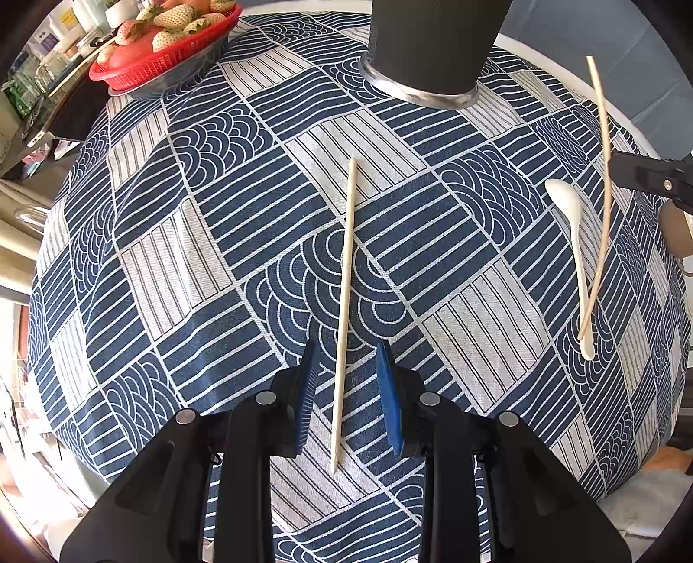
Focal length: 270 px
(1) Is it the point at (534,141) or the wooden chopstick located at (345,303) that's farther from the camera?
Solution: the point at (534,141)
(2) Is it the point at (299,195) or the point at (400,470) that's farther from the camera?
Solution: the point at (299,195)
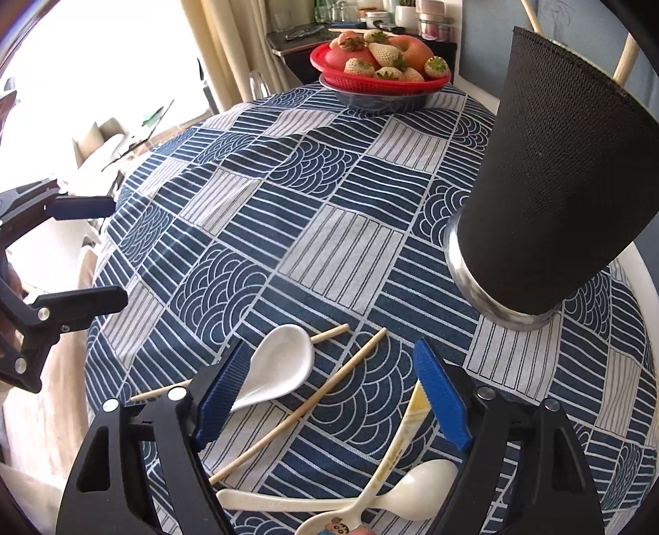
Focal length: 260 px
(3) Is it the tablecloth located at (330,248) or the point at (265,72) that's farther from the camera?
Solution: the point at (265,72)
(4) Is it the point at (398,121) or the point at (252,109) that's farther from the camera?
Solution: the point at (252,109)
